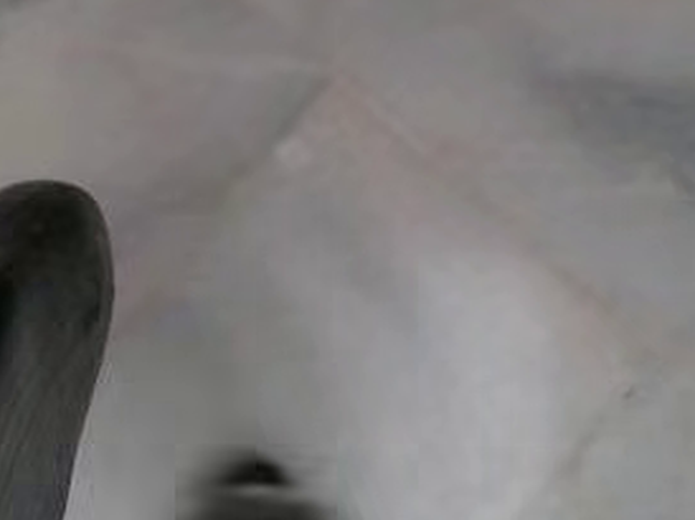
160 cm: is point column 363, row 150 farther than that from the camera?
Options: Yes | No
No
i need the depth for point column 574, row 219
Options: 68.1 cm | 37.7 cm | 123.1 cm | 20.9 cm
68.1 cm
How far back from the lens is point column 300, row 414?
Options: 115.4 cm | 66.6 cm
66.6 cm
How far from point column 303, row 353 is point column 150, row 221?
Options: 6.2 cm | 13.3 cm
13.3 cm
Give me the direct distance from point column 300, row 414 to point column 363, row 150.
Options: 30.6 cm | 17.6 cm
17.6 cm
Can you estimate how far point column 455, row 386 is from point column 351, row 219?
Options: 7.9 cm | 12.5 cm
12.5 cm
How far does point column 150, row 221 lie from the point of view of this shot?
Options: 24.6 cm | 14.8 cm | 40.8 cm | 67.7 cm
67.7 cm
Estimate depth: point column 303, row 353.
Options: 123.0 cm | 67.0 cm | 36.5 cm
67.0 cm
